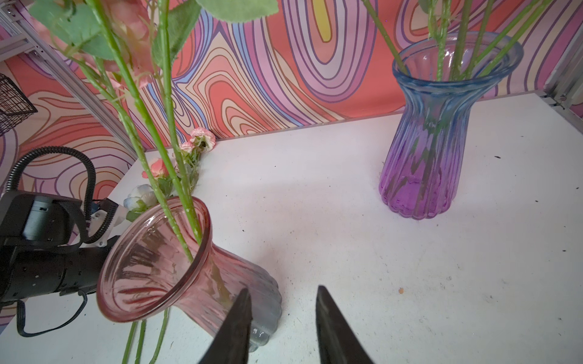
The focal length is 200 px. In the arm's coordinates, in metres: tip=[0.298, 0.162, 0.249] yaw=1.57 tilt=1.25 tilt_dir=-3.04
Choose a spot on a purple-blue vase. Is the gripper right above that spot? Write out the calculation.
Purple-blue vase: at (420, 177)
Spot straight below the gripper: (332, 355)
Gap right in the picture ≈ 0.160 m
Gap up in the picture ≈ 0.167 m
Picture right, in the arm's axes = (cos(yaw), sin(yaw)) = (cos(1.57), sin(1.57)) = (0.001, 1.000)
Picture up, in the arm's axes = (-sin(yaw), cos(yaw)) = (-1.000, 0.001)
Move = gap right × picture right + gap up × picture up = 0.160 × (0.001, 1.000) + 0.167 × (-1.000, 0.001) = (-0.167, 0.160) m
Target = tip + move = (0.298, 0.162) + (-0.167, 0.160) = (0.131, 0.322) m
Length of the move = √((-0.167)² + 0.160²) = 0.231 m
Lined up (within 0.02 m)? 0.231 ≥ 0.02, so no
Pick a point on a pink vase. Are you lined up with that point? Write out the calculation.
Pink vase: at (148, 278)
Spot straight below the gripper: (332, 355)
Gap right in the picture ≈ -0.135 m
Gap up in the picture ≈ 0.040 m
Picture right, in the arm's axes = (cos(yaw), sin(yaw)) = (cos(1.57), sin(1.57)) = (0.001, 1.000)
Picture up, in the arm's axes = (-sin(yaw), cos(yaw)) = (-1.000, 0.001)
Move = gap right × picture right + gap up × picture up = -0.135 × (0.001, 1.000) + 0.040 × (-1.000, 0.001) = (-0.040, -0.135) m
Target = tip + move = (0.298, 0.162) + (-0.040, -0.135) = (0.258, 0.027) m
Length of the move = √((-0.040)² + (-0.135)²) = 0.141 m
Lined up (within 0.02 m)? 0.141 ≥ 0.02, so no
